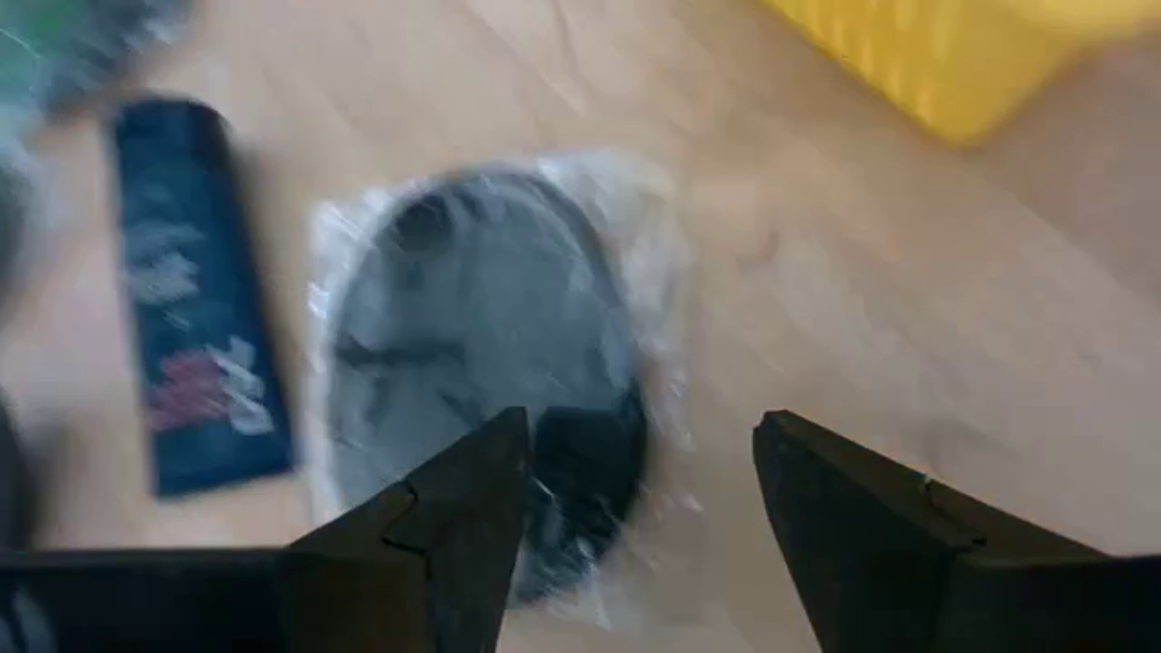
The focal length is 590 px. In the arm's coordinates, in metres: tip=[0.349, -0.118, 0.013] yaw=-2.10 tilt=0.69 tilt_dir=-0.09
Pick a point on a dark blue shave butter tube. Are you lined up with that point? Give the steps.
Dark blue shave butter tube: pixel (207, 381)
Going straight down, the gripper lands at: (655, 436)
Error right in the image ≈ -0.111 m
Error up in the image ≈ 0.015 m
Image right, in the arm's axes = (cos(yaw), sin(yaw)) = (cos(-2.10), sin(-2.10)) = (-0.505, -0.863)
Image up, in the arm's axes = (-sin(yaw), cos(yaw)) = (0.863, -0.505)
Move = error right × image right + error up × image up = -0.111 × (-0.505, -0.863) + 0.015 × (0.863, -0.505) = (0.069, 0.088) m
New position = tip + move = (0.349, -0.118) + (0.069, 0.088) = (0.418, -0.030) m
Length of the move = √(0.069² + 0.088²) = 0.112 m
Lined up (within 0.02 m)? 0.112 ≥ 0.02, so no
